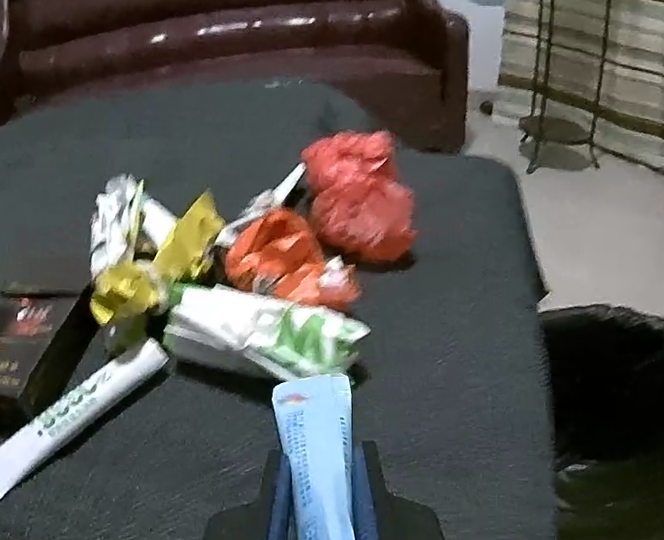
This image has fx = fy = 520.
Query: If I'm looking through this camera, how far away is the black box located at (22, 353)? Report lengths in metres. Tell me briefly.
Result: Roughly 0.168 meters from the viewpoint.
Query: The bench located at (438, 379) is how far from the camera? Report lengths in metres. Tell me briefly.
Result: Depth: 0.184 meters.
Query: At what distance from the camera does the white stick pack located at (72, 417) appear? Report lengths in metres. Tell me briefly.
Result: About 0.157 meters.
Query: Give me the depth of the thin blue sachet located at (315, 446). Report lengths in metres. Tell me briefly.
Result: Roughly 0.112 meters.
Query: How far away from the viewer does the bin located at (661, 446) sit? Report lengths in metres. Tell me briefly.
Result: Close to 0.342 meters.
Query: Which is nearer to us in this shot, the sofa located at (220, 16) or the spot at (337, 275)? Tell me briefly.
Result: Should be the spot at (337, 275).
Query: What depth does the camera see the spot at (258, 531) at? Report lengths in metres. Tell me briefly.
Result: 0.079 meters or so.
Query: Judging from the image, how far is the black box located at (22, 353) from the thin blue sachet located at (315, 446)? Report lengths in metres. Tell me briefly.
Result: Around 0.127 meters, point to point.
